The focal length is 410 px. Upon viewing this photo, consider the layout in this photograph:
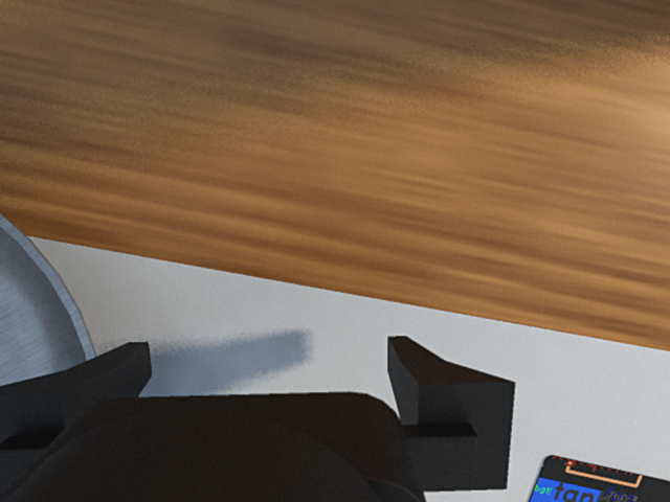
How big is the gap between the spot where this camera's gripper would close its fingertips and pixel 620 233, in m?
0.146

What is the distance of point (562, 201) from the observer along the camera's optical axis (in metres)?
0.163

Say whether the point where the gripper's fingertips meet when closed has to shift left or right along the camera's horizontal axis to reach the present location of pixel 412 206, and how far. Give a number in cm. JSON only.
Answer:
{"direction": "right", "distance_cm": 5.4}

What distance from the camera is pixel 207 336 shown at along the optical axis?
169 millimetres

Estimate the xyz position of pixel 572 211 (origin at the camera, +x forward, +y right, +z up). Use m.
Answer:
(0.164, 0.094, 0.016)

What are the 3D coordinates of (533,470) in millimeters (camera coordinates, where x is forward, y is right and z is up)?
(184, 88, -98)

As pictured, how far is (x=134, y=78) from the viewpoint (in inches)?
5.95

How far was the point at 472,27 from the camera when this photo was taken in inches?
5.93

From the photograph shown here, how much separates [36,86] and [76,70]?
0.64 inches

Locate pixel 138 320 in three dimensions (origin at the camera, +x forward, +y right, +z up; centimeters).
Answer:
(16.7, -8.0, -2.8)

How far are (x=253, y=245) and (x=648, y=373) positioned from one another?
0.577 feet

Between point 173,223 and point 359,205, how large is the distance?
0.073m

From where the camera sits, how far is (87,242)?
0.162 metres

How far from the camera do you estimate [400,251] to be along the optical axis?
16.5 centimetres

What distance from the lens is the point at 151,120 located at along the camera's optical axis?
6.06 inches

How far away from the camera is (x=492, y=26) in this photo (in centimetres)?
15.1

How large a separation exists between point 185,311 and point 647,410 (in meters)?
0.202

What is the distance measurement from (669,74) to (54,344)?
25.7 centimetres

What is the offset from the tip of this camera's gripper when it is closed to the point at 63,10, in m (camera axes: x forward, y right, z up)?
(0.001, -0.074, 0.123)

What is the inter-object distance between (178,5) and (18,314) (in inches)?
5.22

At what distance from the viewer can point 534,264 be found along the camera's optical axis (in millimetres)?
167
